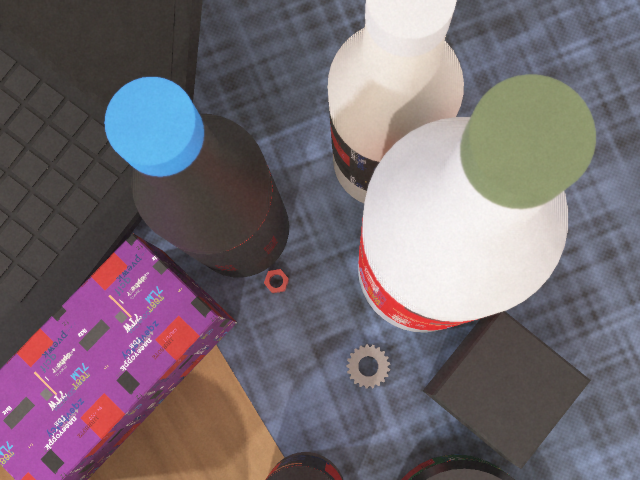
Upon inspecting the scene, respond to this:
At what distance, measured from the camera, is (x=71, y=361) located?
1.391 ft

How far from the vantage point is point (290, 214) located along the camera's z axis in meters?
0.51

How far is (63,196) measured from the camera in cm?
49.8

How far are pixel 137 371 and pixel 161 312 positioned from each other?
3.2 cm

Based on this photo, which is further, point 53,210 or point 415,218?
point 53,210

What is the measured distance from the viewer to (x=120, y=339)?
0.42 m

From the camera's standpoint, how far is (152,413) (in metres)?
0.49

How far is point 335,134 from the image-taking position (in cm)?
40.5

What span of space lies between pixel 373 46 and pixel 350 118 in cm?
6.1

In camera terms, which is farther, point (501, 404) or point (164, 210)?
point (501, 404)

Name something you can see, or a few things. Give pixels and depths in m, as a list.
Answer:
- bottle (198, 178): 0.312 m

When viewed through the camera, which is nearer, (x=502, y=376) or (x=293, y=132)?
(x=502, y=376)

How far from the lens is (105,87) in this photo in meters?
0.48

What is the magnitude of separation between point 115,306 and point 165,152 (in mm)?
172

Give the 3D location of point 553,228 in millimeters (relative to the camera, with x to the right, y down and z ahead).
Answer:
(80, -4, 290)

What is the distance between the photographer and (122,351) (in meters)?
0.42

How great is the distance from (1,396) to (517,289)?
10.55 inches

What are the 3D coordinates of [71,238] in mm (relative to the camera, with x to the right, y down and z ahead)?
(-146, -1, 495)
